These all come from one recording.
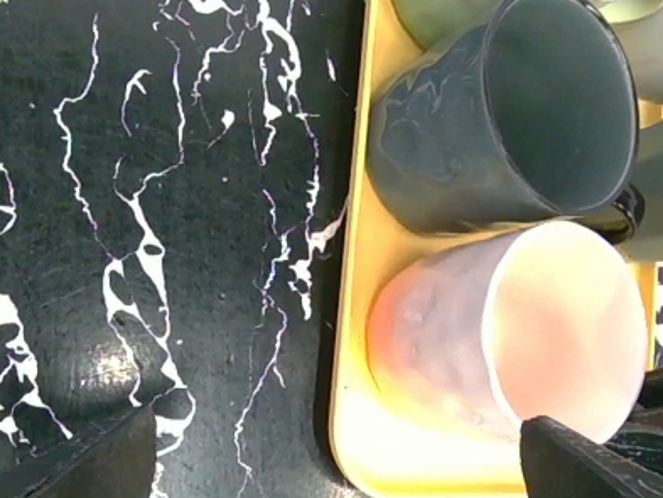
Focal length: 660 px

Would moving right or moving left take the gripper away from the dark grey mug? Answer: Left
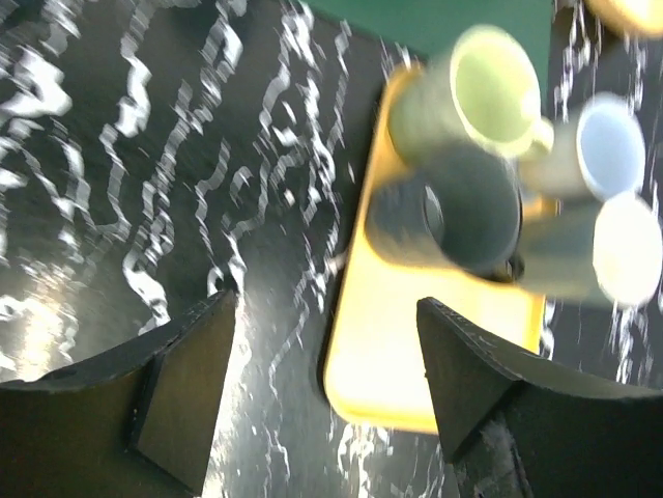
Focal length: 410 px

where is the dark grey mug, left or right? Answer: Right
